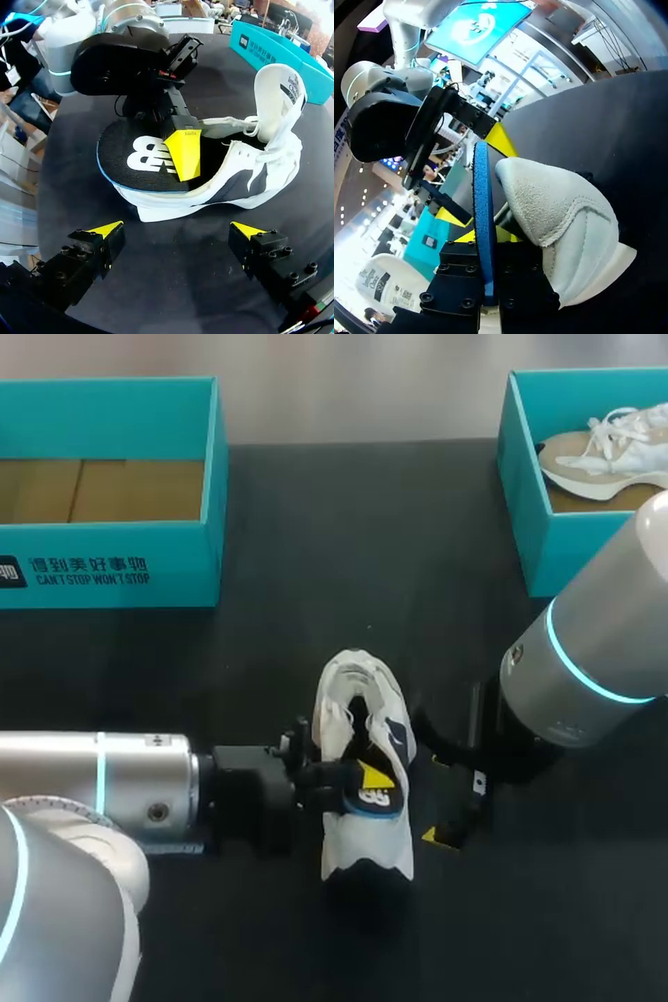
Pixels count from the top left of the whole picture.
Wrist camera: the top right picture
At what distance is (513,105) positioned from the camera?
3.970 metres

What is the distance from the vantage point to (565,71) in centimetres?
166.1

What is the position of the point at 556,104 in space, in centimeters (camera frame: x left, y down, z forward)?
(-15.3, -16.9, 35.7)

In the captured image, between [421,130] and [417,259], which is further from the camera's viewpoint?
[417,259]

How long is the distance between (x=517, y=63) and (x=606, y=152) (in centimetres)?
398.0

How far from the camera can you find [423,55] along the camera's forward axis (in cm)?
411.9

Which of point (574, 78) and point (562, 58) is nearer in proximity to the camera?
point (562, 58)

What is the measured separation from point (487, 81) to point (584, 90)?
2.930 m

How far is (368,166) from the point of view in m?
4.837

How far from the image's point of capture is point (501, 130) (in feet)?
0.398

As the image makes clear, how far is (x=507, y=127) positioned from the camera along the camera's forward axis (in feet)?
2.245

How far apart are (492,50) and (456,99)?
144.8cm

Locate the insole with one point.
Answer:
(482, 202)

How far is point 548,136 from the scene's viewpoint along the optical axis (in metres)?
0.309

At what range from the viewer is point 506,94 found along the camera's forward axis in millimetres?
1921

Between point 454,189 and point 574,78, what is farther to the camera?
point 574,78

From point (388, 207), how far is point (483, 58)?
6552 millimetres

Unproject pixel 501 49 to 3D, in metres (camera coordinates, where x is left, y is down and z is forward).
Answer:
(-0.073, -2.921, 2.786)
